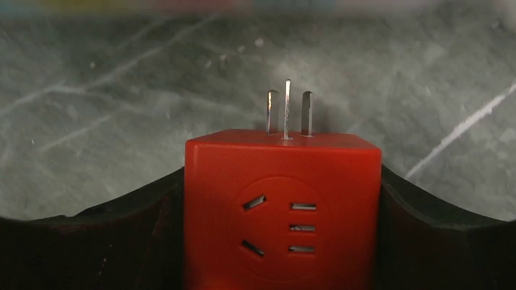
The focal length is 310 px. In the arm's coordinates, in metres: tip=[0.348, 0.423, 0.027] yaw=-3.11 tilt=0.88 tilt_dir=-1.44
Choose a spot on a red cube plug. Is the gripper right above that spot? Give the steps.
Red cube plug: at (282, 187)
Going straight down, the gripper lands at: (292, 152)
Offset right in the picture ≈ 0.009 m, after correcting for the viewing angle (in raw pixels, the point is left of the landing spot)
Offset up in the picture ≈ -0.002 m
Picture right, in the arm's axes = (cos(yaw), sin(yaw)) = (cos(-3.11), sin(-3.11)) = (-1.000, -0.032)
Picture up, in the arm's axes = (-sin(yaw), cos(yaw)) = (0.032, -1.000)
Move = offset right · picture right + offset up · picture up = 0.009 · (-1.000, -0.032) + (-0.002) · (0.032, -1.000) = (-0.009, 0.002) m
Goal = tip + move = (0.348, 0.423) + (-0.009, 0.002) = (0.339, 0.425) m
Distance to move = √((-0.009)² + 0.002²) = 0.009 m
Lined up (within 0.02 m)? 0.009 < 0.02, so yes
